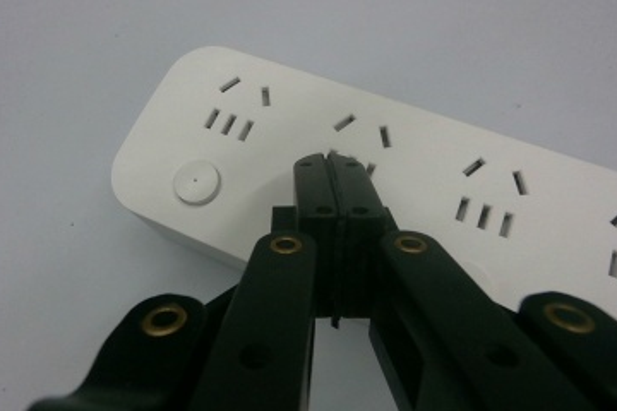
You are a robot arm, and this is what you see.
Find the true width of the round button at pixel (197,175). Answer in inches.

0.6 inches

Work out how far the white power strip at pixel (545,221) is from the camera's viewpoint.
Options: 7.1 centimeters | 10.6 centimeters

10.6 centimeters

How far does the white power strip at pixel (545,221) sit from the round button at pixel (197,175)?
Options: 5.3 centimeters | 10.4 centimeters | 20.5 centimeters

10.4 centimeters

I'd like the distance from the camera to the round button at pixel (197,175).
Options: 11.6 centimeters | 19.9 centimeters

11.6 centimeters

